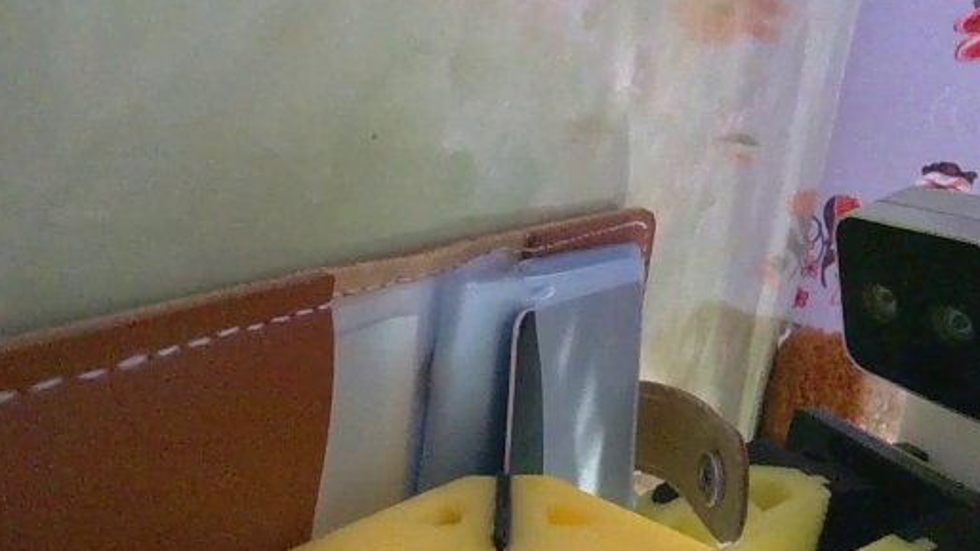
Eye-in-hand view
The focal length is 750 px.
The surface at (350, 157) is 0 mm above the work surface.
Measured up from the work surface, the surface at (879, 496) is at 61 mm.
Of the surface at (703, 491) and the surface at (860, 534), the surface at (703, 491) is lower.
